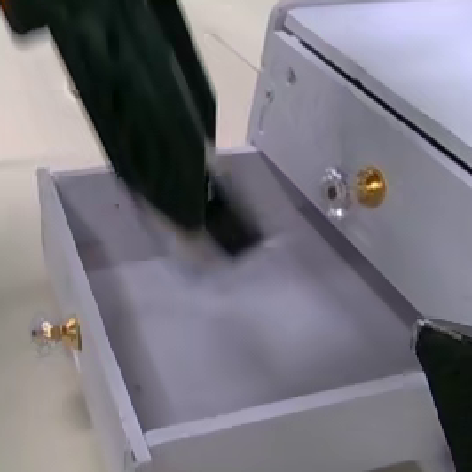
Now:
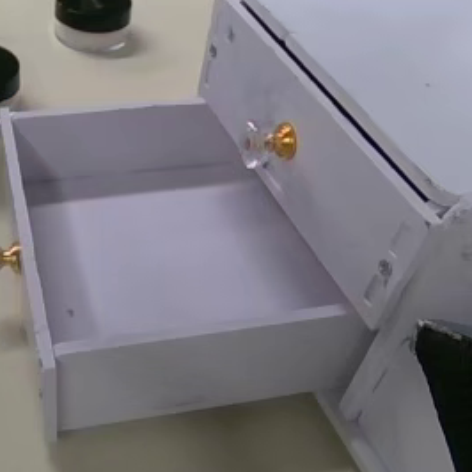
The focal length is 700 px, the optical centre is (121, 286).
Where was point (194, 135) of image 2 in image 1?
[245, 186]
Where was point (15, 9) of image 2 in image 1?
[26, 67]
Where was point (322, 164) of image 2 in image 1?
[421, 209]
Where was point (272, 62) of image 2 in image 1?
[347, 103]
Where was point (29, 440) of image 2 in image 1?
out of view
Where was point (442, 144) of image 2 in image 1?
out of view
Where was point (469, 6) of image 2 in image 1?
out of view
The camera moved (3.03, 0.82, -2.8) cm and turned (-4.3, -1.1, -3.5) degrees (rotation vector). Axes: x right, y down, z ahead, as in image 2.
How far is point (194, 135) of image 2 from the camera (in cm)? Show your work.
Same point in image 1: (245, 186)
Lens distortion: small
Without the rotation = (245, 186) rotated by (4.3, 1.1, 3.5) degrees = (268, 140)
Disparity in x = 268 - 194 = 74 px
Pixels from centre = 268 - 121 = 147 px
Depth = (focal length * move right - pixels from centre * move ahead) / disparity = (700 * 3.03 - 147 * (-2.8)) / 74 = (2121 - (-411.6)) / 74 = 2532.6 / 74 = 34.2 cm
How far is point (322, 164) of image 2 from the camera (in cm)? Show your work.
Same point in image 1: (421, 209)
Lens distortion: small
Without the rotation = (421, 209) rotated by (4.3, 1.1, 3.5) degrees = (446, 174)
Disparity in x = 446 - 322 = 124 px
Pixels from centre = 446 - 121 = 325 px
Depth = (focal length * move right - pixels from centre * move ahead) / disparity = (700 * 3.03 - 325 * (-2.8)) / 124 = (2121 - (-910)) / 124 = 3031 / 124 = 24.4 cm
